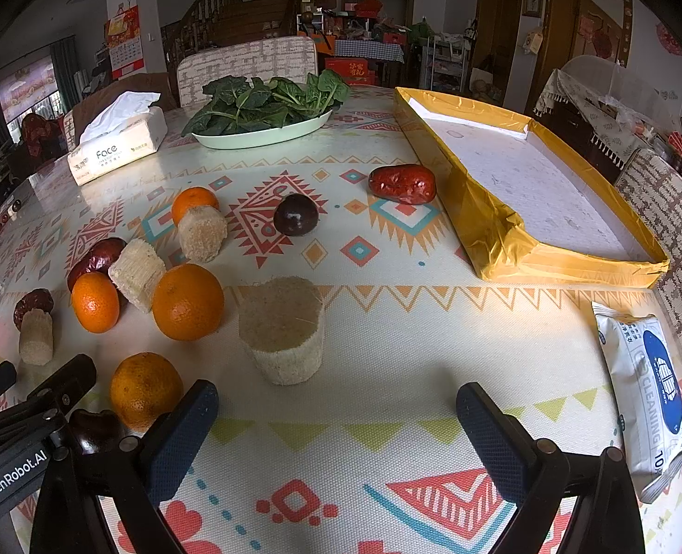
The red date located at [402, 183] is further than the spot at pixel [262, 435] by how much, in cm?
8.1
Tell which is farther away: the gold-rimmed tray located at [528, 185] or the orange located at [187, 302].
gold-rimmed tray
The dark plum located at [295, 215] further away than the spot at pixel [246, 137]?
No.
